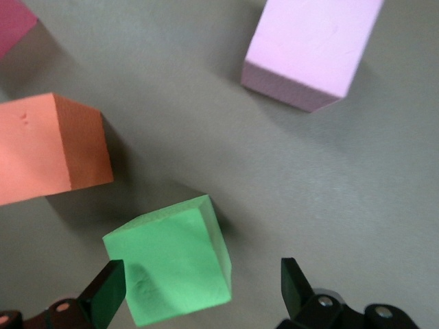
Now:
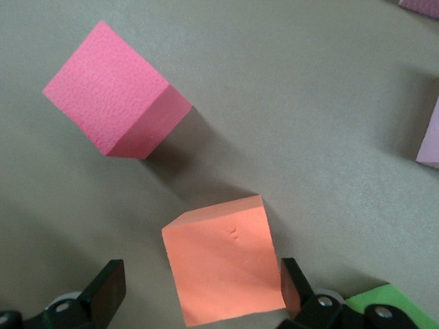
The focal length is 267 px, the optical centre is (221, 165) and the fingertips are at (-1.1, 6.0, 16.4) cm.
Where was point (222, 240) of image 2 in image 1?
[12, 125]
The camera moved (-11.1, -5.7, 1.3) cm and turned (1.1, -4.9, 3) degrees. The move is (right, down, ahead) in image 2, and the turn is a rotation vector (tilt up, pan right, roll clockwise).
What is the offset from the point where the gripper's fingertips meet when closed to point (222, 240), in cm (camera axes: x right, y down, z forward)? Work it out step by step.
In image 1: (12, 125)
Lens distortion: small
Corrected for the turn = (12, 125) rotated by (-1.1, 4.9, -3) degrees = (45, 142)
Shift in x = 45 − 222 = -177 px
Pixels from centre = 45 − 221 = -176 px
Depth = (focal length × move right − pixels from centre × move ahead) ÷ shift = (267 × (-11.1) − (-176) × 1.3) ÷ (-177) = (-2963.7 − (-228.8)) ÷ (-177) = -2734.9 ÷ (-177) = 15.5 cm
Right of the camera = (x − centre x) × depth ÷ focal length = (222 − 221) × 15.5 ÷ 267 = 0.1 cm
Down from the camera = (y − centre y) × depth ÷ focal length = (240 − 165) × 15.5 ÷ 267 = 4.4 cm
From the fingertips = (right, down, depth) − fingertips = (0.1, 4.4, 15.5) − (-1.1, 6.0, 16.4) = (1.2, -1.6, -0.9) cm
Between the fingers? maybe
